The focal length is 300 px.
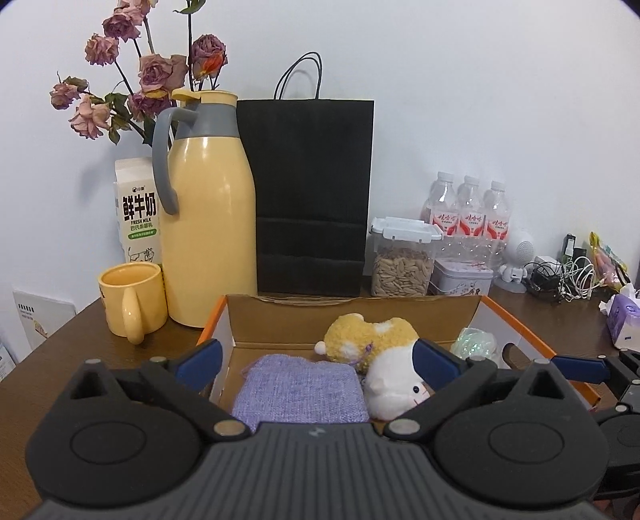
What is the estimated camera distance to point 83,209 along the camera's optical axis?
1.923ft

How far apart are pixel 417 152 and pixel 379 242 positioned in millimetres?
222

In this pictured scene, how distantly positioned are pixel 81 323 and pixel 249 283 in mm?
282

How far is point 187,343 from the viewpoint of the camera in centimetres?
34.1

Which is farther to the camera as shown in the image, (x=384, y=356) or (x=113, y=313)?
(x=113, y=313)

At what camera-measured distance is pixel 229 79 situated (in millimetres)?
495

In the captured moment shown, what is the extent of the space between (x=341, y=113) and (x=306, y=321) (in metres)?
0.313

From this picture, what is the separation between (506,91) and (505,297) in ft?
1.487

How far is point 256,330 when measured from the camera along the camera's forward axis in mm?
337

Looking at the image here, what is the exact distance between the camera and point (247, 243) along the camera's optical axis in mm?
393

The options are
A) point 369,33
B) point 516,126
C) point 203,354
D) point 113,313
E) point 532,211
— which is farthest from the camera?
point 532,211

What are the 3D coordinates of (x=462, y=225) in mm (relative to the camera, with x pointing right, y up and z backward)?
(281, 83, -532)

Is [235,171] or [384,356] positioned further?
[235,171]

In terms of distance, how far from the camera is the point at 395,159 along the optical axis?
0.544m

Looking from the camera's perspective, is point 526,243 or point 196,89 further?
point 526,243

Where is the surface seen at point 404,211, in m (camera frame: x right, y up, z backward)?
(0.174, 0.113, -0.578)

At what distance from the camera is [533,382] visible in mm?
70

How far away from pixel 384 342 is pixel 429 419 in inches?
8.89

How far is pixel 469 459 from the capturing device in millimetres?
45

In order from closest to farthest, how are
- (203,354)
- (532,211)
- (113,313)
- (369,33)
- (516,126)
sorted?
1. (203,354)
2. (113,313)
3. (369,33)
4. (516,126)
5. (532,211)

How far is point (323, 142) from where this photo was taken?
43.8cm

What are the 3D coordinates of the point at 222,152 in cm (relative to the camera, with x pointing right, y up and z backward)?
(-11.9, 14.2, -33.6)

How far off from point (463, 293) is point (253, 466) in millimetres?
512
